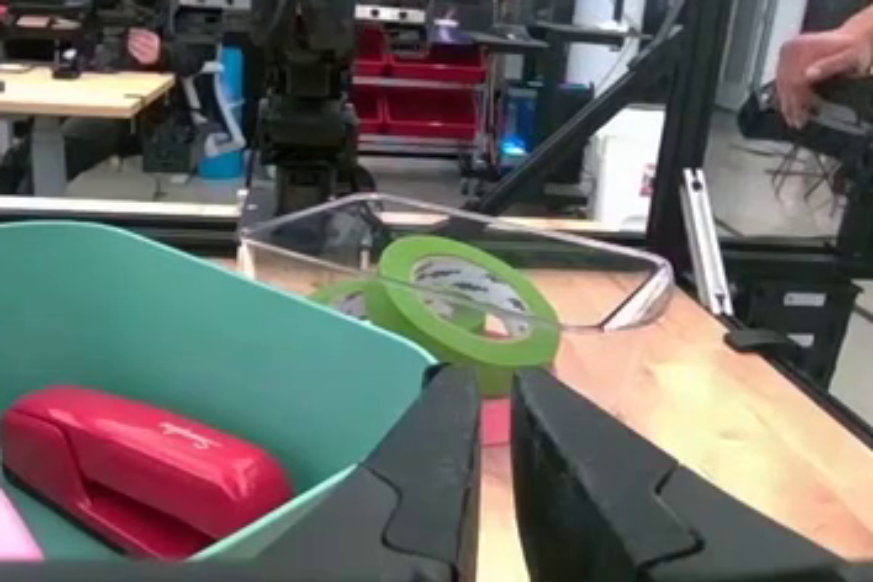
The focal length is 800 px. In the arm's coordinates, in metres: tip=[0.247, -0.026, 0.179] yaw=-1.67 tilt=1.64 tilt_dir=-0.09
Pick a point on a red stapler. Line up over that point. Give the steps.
Red stapler: pixel (136, 472)
Spot straight below the gripper: below the picture
Gap right in the picture ≈ -0.121 m
Gap up in the picture ≈ 0.198 m
Picture right, in the arm's axes = (cos(yaw), sin(yaw)) = (cos(-1.67), sin(-1.67)) = (-0.099, -0.995)
Picture up, in the arm's axes = (-sin(yaw), cos(yaw)) = (0.995, -0.099)
Move = gap right × picture right + gap up × picture up = -0.121 × (-0.099, -0.995) + 0.198 × (0.995, -0.099) = (0.209, 0.101) m
New position = tip + move = (0.247, -0.026) + (0.209, 0.101) = (0.456, 0.075) m
Distance to move = √(0.209² + 0.101²) = 0.232 m
Lined up before moving (within 0.02 m)? 0.232 ≥ 0.02, so no
